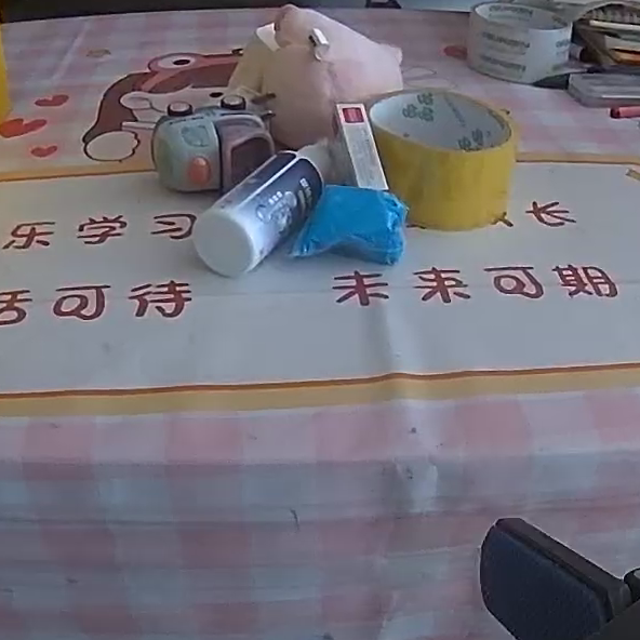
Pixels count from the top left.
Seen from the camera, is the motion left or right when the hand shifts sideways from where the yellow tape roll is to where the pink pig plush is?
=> left
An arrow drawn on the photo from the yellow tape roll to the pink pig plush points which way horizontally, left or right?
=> left
